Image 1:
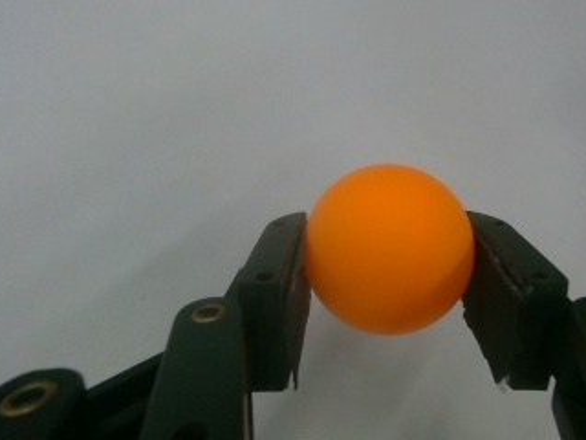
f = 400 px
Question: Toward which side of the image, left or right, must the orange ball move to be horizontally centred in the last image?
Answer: left

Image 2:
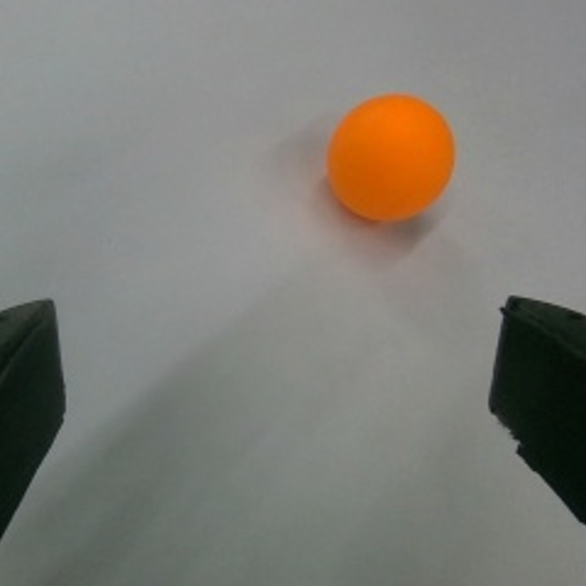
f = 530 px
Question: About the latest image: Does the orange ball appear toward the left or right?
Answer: right

